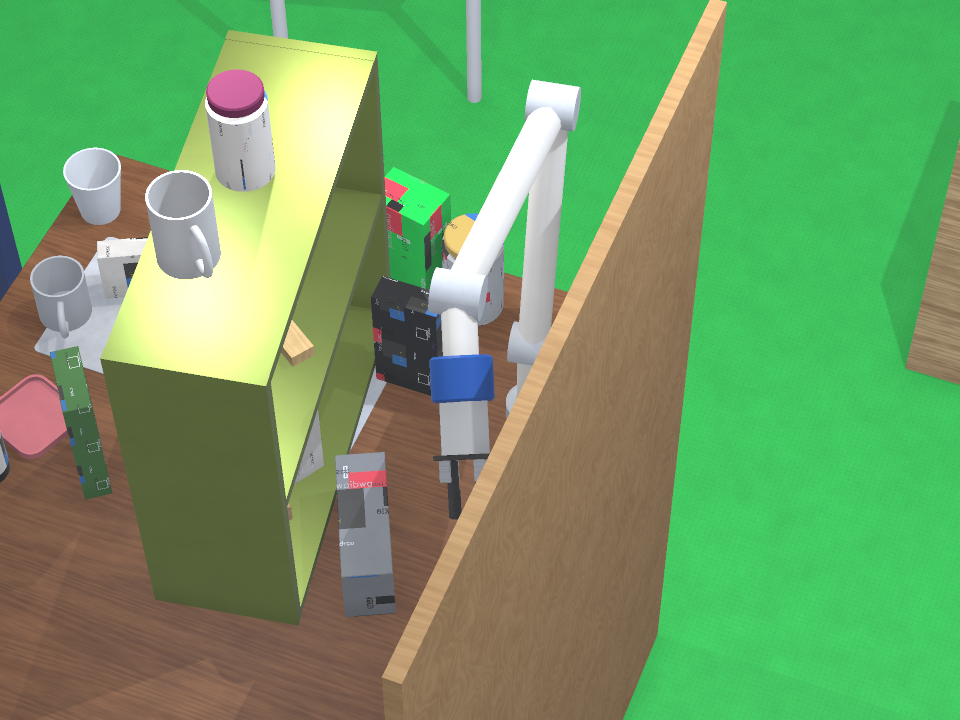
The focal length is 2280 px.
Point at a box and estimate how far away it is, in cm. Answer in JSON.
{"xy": [118, 264], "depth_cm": 307.5}
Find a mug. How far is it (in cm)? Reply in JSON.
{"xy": [61, 294], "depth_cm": 313.0}
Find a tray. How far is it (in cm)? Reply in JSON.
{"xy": [32, 417], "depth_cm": 300.7}
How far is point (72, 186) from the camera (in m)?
3.143
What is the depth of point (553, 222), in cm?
275.0
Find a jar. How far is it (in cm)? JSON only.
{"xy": [240, 130], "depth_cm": 250.0}
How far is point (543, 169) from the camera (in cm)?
270.1
